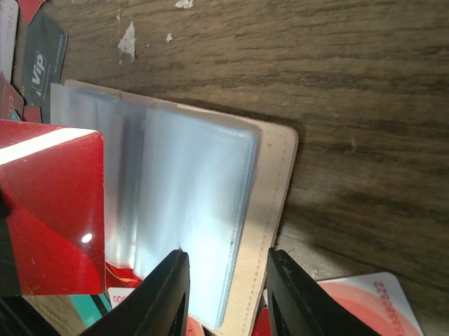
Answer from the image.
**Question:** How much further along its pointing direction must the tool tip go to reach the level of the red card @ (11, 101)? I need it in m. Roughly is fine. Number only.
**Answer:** 0.16

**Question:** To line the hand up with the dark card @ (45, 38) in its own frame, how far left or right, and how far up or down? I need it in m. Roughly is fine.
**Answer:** left: 0.13, up: 0.07

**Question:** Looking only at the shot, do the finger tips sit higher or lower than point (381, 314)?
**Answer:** higher

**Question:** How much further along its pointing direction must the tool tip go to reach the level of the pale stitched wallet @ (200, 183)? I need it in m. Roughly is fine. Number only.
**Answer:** 0.03

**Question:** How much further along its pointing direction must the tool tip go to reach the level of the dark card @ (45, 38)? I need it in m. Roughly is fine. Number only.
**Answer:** 0.14

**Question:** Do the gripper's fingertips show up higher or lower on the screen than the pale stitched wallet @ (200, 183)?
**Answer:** lower

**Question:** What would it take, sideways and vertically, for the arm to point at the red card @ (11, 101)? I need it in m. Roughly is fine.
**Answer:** left: 0.19, up: 0.02

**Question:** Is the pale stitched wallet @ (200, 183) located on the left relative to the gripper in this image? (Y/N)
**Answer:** Y

